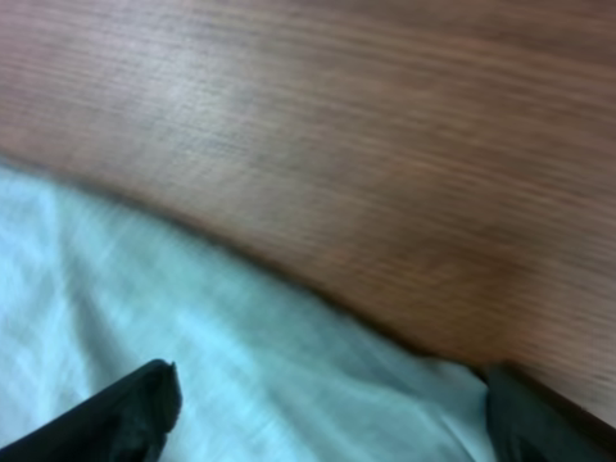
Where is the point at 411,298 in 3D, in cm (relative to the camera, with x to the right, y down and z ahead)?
(2.5, 1.6, 10.0)

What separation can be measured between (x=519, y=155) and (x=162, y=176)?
9.2 centimetres

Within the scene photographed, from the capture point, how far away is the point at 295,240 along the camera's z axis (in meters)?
0.11

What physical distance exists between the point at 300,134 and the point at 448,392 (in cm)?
7.3

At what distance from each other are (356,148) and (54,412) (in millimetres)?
140

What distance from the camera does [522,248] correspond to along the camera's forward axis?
0.294 feet

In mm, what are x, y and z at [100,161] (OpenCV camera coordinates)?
(-61, -21, 126)

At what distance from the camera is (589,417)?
6.5 centimetres

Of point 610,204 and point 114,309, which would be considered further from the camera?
point 114,309

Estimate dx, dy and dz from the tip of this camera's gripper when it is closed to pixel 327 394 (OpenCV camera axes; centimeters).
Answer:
(0.0, 1.0, 1.8)

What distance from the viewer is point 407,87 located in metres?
0.09

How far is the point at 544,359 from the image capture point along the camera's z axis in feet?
0.30

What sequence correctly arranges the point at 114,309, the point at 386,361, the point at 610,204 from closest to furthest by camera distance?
the point at 610,204
the point at 386,361
the point at 114,309

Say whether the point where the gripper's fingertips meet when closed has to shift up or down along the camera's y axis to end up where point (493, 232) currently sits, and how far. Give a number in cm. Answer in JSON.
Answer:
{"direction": "up", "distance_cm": 3.4}

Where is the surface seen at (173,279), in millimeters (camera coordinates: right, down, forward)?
(-39, 14, 123)

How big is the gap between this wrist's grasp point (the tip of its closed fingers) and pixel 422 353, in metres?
0.03

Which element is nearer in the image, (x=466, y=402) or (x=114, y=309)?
(x=466, y=402)

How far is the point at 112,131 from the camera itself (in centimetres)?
12.3

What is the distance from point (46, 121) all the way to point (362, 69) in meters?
0.10

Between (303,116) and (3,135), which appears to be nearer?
(303,116)

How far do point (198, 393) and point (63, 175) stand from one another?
79mm

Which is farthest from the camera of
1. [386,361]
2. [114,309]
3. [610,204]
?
[114,309]

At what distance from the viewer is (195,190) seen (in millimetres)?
116

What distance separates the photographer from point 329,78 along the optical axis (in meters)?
0.10

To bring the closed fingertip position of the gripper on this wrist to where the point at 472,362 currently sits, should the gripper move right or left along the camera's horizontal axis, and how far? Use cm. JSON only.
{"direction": "right", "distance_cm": 3.4}

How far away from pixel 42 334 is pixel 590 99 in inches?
6.80

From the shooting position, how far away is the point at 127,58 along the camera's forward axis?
117 mm
